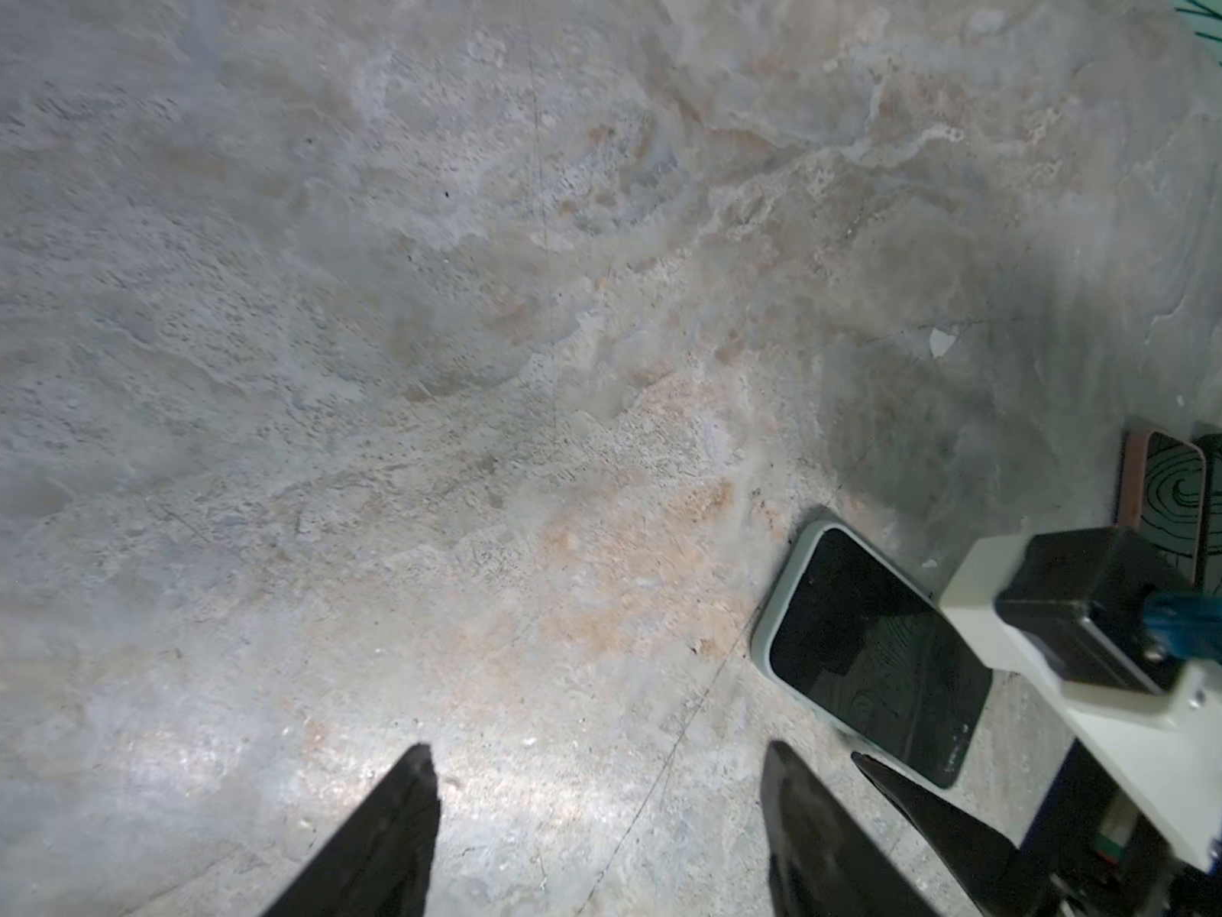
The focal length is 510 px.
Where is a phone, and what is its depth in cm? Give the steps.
Location: (858, 641)
Opposite edges: (831, 721), (924, 592)
Size in the image = √((924 − 831)² + (721 − 592)²) = 159 px
Physical size ≈ 7.9 cm
Distance = focal length × physical size / size in the image = 510 × 7.9 / 159 = 25.3 cm
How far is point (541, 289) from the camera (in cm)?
20.1
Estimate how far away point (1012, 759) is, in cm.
30.0
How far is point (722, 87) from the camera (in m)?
0.231
